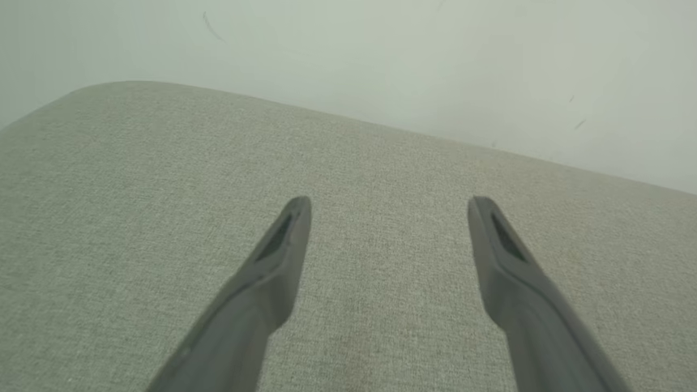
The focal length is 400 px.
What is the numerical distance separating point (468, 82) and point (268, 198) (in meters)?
0.39

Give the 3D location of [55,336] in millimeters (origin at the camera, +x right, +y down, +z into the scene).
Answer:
(-139, 67, 200)

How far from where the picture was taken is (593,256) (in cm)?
29.0

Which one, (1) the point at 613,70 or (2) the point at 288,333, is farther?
(1) the point at 613,70

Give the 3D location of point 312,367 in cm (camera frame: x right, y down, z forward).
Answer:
(-1.8, 8.3, 20.0)

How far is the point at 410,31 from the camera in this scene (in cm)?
52.0

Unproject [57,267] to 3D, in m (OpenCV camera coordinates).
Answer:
(-0.159, 0.039, 0.228)

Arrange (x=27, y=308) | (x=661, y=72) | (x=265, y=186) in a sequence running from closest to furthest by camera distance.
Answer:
(x=27, y=308), (x=265, y=186), (x=661, y=72)

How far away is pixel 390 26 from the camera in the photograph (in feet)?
1.70

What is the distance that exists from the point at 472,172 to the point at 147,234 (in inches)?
10.58

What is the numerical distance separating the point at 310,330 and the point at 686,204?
45.0 cm

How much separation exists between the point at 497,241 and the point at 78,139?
1.151ft

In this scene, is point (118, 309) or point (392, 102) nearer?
point (118, 309)

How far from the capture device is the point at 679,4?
0.46 metres

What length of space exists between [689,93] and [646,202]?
0.28 metres

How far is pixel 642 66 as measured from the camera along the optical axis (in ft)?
1.68

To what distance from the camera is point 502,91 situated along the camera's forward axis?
554mm

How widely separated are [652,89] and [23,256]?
0.72 m

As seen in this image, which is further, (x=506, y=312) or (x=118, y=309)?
(x=118, y=309)

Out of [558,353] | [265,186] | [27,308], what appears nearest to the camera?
[558,353]

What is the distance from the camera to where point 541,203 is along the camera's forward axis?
338 millimetres

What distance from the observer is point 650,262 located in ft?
0.97

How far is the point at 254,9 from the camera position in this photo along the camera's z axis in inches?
20.74
